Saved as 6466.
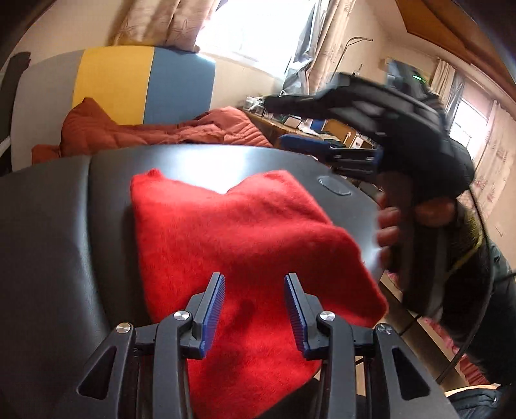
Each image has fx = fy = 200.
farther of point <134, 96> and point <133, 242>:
point <134, 96>
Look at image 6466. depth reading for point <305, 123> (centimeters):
153.9
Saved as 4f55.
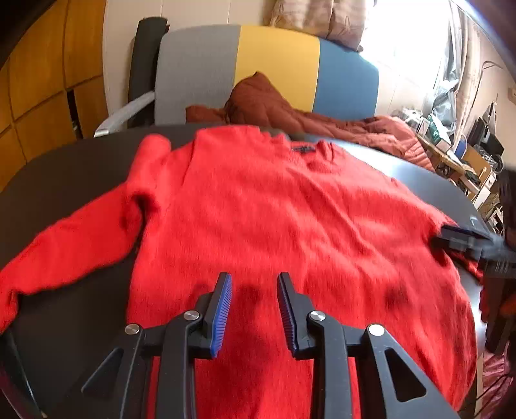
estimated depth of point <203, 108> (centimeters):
64.5
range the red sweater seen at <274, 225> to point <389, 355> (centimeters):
15.3
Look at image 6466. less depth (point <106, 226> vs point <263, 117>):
point <106, 226>
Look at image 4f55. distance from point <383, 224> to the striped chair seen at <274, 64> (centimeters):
84.5
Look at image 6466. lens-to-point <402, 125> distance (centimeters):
8.8
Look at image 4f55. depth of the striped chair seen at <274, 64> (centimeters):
66.6
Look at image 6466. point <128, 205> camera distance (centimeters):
26.8
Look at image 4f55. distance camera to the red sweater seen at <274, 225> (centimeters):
19.2
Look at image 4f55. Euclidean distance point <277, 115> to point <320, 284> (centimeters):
55.0
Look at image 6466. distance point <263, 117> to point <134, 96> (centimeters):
90.5
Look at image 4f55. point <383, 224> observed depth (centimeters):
21.6
